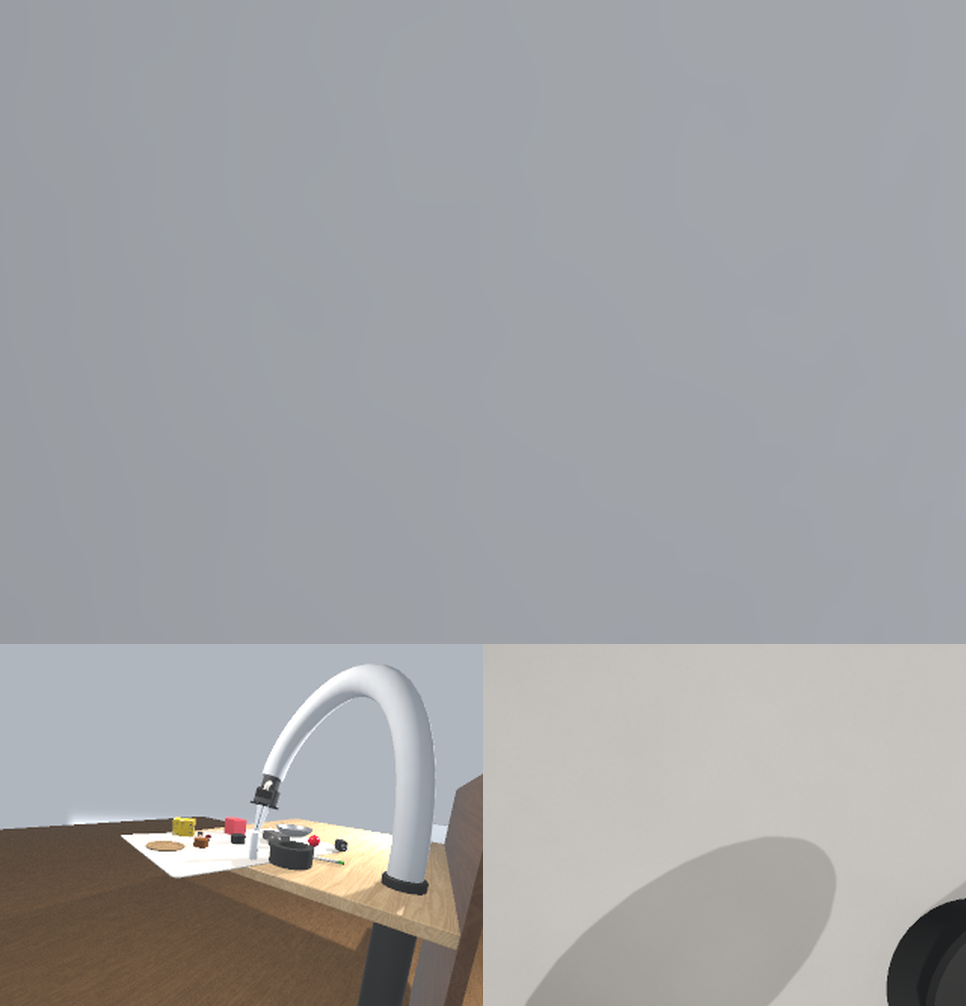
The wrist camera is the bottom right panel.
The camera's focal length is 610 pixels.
Estimate depth: point (x=570, y=691). [millimetres] ~151 millimetres
Estimate depth: point (x=913, y=861). [millimetres] ~157 millimetres
Estimate depth: point (x=926, y=776). [millimetres] ~158 millimetres
Estimate depth: point (x=683, y=741). [millimetres] ~153 millimetres
Estimate depth: point (x=513, y=925). [millimetres] ~149 millimetres
Estimate depth: point (x=762, y=958). [millimetres] ~154 millimetres
From where this photo was taken, how far away is point (x=495, y=903) (millimetres)? ~149 millimetres
Point (x=683, y=741) and point (x=762, y=958): distance (millimetres)? ~58 millimetres
